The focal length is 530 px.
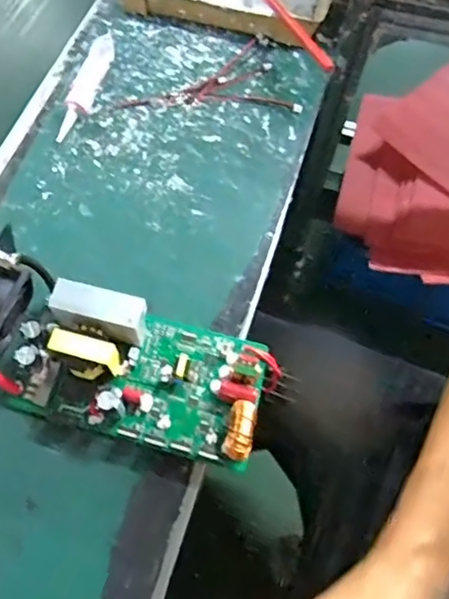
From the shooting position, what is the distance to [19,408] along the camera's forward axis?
424mm

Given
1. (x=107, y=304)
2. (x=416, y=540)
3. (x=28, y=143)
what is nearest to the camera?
(x=416, y=540)

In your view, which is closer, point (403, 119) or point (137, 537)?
point (137, 537)

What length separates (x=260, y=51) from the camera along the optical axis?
1.854ft

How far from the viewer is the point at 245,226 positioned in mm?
487

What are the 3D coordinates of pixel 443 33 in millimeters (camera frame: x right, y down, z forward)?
(265, -325, 632)

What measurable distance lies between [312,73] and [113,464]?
42.7cm

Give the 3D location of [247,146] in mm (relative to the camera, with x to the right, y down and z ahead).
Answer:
(22, -154, 518)

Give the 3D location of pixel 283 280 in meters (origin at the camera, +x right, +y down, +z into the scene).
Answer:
(0.134, -0.053, 1.276)

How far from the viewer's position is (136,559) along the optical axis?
40.6 cm

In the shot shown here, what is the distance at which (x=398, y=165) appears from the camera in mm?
1075

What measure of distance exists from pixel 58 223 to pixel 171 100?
17.8 centimetres

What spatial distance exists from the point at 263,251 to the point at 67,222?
18.1 centimetres

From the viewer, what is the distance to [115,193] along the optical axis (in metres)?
0.49

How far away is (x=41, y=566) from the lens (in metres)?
0.40

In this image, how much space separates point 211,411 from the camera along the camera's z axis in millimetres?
430

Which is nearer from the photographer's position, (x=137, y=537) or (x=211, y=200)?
(x=137, y=537)

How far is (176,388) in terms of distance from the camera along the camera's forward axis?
432mm

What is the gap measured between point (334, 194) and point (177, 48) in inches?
32.40

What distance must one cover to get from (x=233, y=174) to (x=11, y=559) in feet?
1.17

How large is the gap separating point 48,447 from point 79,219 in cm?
19.4

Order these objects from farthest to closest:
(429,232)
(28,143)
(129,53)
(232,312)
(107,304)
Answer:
(429,232) > (129,53) > (28,143) > (232,312) > (107,304)
